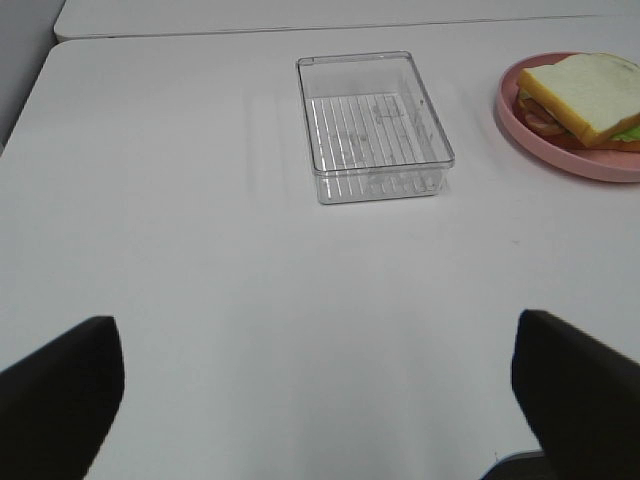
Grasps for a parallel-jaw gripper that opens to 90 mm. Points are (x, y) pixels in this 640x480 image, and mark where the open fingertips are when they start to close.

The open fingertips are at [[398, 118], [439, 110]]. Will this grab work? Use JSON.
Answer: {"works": true}

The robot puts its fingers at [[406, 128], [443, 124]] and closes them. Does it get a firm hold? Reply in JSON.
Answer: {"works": true}

